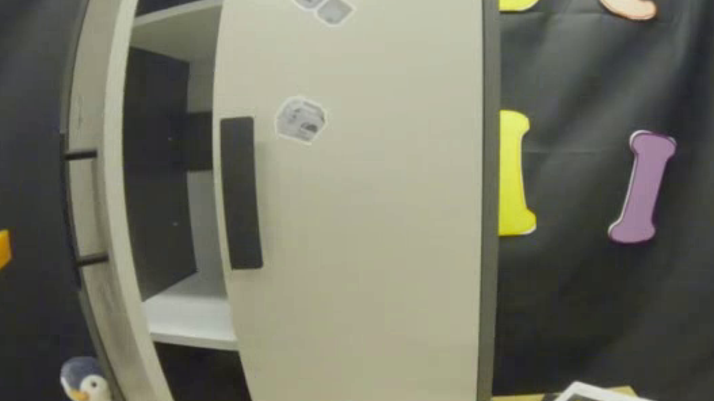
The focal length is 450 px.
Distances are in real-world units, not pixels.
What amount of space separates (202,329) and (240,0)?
481 mm

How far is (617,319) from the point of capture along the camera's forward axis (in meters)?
0.877

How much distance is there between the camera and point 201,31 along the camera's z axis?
58.7 centimetres

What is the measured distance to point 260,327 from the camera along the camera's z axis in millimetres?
420

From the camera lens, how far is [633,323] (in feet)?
2.830

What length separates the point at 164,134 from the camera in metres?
0.728

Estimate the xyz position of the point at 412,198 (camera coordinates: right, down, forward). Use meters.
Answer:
(0.051, -0.002, 0.396)

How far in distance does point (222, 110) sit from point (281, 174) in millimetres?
90

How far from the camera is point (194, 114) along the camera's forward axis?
76.8 cm

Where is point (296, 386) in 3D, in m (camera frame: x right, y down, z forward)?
(-0.075, 0.225, 0.430)

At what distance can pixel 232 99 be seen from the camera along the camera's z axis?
389mm

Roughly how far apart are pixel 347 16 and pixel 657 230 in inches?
34.65

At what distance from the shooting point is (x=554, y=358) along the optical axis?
931 millimetres

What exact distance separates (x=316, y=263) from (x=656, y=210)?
83.7 cm

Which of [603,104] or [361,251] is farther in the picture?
[603,104]

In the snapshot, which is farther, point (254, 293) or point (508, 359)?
point (508, 359)

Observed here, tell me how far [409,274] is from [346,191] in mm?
108

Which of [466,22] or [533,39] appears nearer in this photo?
[466,22]

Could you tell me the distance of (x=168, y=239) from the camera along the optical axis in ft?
2.467

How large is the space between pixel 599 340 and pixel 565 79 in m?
0.736

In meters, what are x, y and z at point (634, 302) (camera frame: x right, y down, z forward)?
(0.662, 0.272, 0.859)
